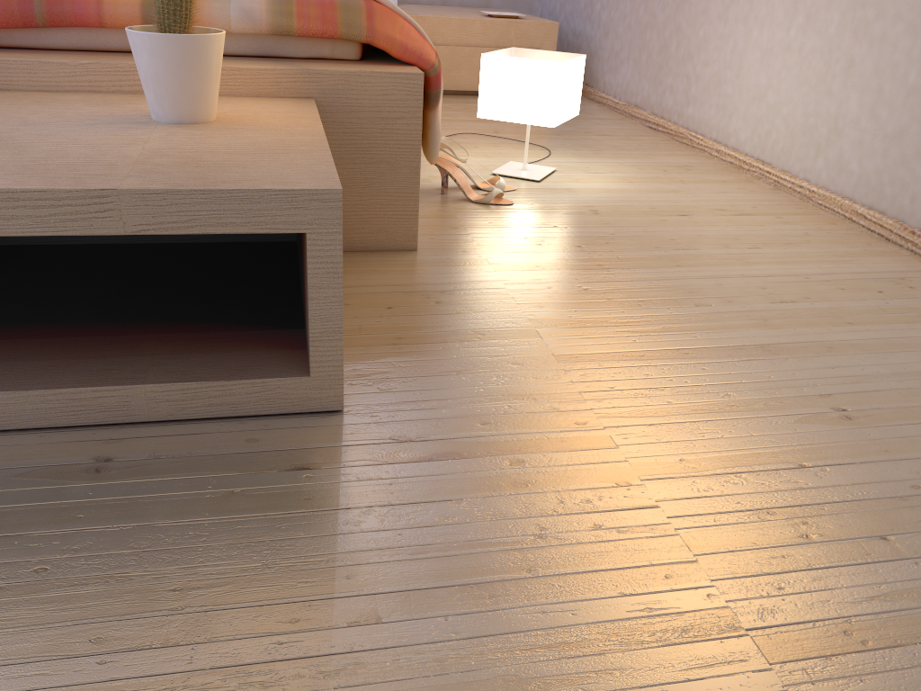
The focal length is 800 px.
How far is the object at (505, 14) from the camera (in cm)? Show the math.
Opposite edges: (481, 13), (525, 15)
Physical span ≈ 20.0 cm
Apparent span = √((525 - 481)² + (15 - 13)²) = 44 px
Distance = focal length × physical span / apparent span = 800 × 20.0 / 44 = 363.6 cm
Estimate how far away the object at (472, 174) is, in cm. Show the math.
Opposite edges: (440, 142), (510, 191)
Physical span ≈ 22.9 cm
Apparent span = √((510 - 440)² + (191 - 142)²) = 85 px
Distance = focal length × physical span / apparent span = 800 × 22.9 / 85 = 215.5 cm
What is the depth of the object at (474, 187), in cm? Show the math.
Opposite edges: (436, 159), (512, 204)
Physical span ≈ 22.7 cm
Apparent span = √((512 - 436)² + (204 - 159)²) = 88 px
Distance = focal length × physical span / apparent span = 800 × 22.7 / 88 = 206.4 cm
